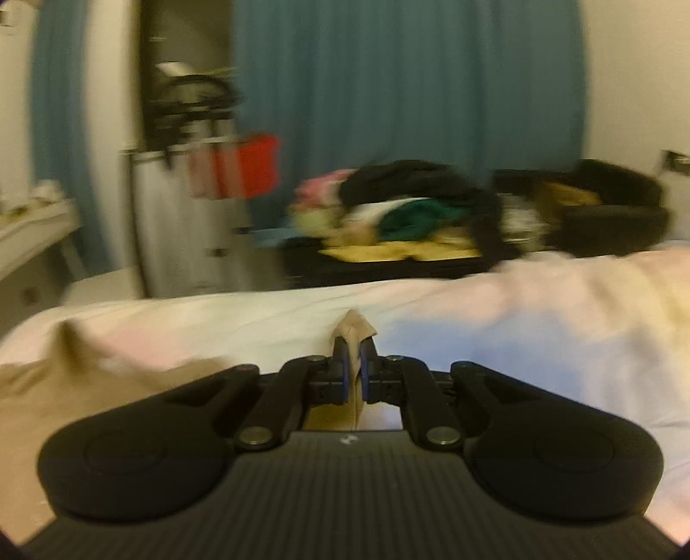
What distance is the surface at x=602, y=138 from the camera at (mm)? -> 1204 mm
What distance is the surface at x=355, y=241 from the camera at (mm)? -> 1008 mm
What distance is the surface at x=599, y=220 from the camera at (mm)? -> 747 mm
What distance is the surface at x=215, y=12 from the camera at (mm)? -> 1103 mm
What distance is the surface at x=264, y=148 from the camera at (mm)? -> 937 mm
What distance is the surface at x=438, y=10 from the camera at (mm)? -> 1025 mm
